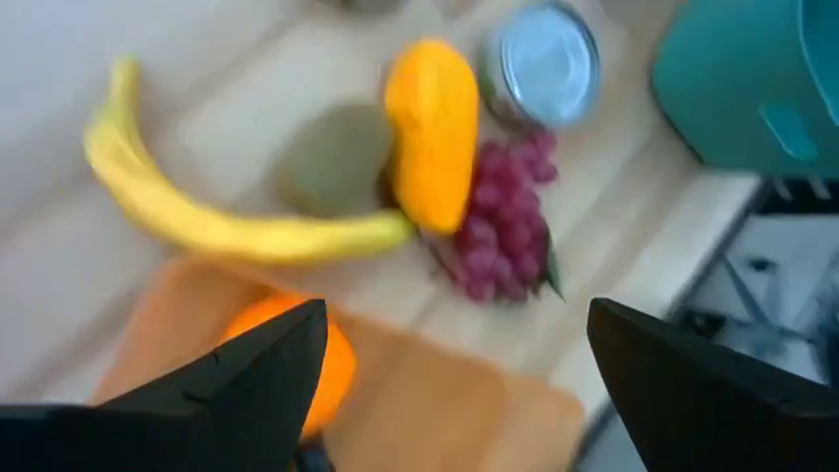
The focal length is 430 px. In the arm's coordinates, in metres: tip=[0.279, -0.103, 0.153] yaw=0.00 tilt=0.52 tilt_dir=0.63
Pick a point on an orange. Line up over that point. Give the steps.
Orange: pixel (337, 369)
Where the gripper would land: (336, 263)
Offset right in the picture ~ -0.006 m
Offset up in the picture ~ -0.052 m
Picture right, in the arm's axes = (cos(yaw), sin(yaw)) = (cos(0.00), sin(0.00)) = (1.000, 0.000)
Picture up, in the arm's axes = (-sin(yaw), cos(yaw)) = (0.000, 1.000)
Move = offset right * picture right + offset up * picture up = -0.006 * (1.000, 0.000) + (-0.052) * (0.000, 1.000) = (-0.006, -0.052) m
Goal = tip + move = (0.279, -0.103) + (-0.006, -0.052) = (0.273, -0.155) m
Distance to move = sqrt((-0.006)**2 + (-0.052)**2) = 0.052 m
Lined up to begin with (within 0.02 m)? 0.052 >= 0.02, so no
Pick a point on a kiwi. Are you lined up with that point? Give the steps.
Kiwi: pixel (334, 157)
Where the gripper would land: (336, 263)
Offset right in the picture ~ -0.003 m
Offset up in the picture ~ 0.056 m
Picture right, in the arm's axes = (cos(yaw), sin(yaw)) = (cos(0.00), sin(0.00)) = (1.000, 0.000)
Picture up, in the arm's axes = (-sin(yaw), cos(yaw)) = (0.000, 1.000)
Move = offset right * picture right + offset up * picture up = -0.003 * (1.000, 0.000) + 0.056 * (0.000, 1.000) = (-0.003, 0.056) m
Goal = tip + move = (0.279, -0.103) + (-0.003, 0.056) = (0.276, -0.047) m
Distance to move = sqrt((-0.003)**2 + 0.056**2) = 0.056 m
Lined up (within 0.02 m)? 0.056 >= 0.02, so no
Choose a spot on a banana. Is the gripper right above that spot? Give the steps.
Banana: pixel (218, 215)
Where the gripper would land: (336, 263)
Offset right in the picture ~ -0.059 m
Offset up in the picture ~ 0.026 m
Picture right, in the arm's axes = (cos(yaw), sin(yaw)) = (cos(0.00), sin(0.00)) = (1.000, 0.000)
Picture up, in the arm's axes = (-sin(yaw), cos(yaw)) = (0.000, 1.000)
Move = offset right * picture right + offset up * picture up = -0.059 * (1.000, 0.000) + 0.026 * (0.000, 1.000) = (-0.059, 0.026) m
Goal = tip + move = (0.279, -0.103) + (-0.059, 0.026) = (0.220, -0.077) m
Distance to move = sqrt((-0.059)**2 + 0.026**2) = 0.064 m
Lined up (within 0.02 m)? 0.064 >= 0.02, so no
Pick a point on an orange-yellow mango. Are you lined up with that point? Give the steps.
Orange-yellow mango: pixel (431, 133)
Where the gripper would land: (336, 263)
Offset right in the picture ~ 0.049 m
Offset up in the picture ~ 0.071 m
Picture right, in the arm's axes = (cos(yaw), sin(yaw)) = (cos(0.00), sin(0.00)) = (1.000, 0.000)
Picture up, in the arm's axes = (-sin(yaw), cos(yaw)) = (0.000, 1.000)
Move = offset right * picture right + offset up * picture up = 0.049 * (1.000, 0.000) + 0.071 * (0.000, 1.000) = (0.049, 0.071) m
Goal = tip + move = (0.279, -0.103) + (0.049, 0.071) = (0.328, -0.032) m
Distance to move = sqrt(0.049**2 + 0.071**2) = 0.086 m
Lined up (within 0.02 m)? 0.086 >= 0.02, so no
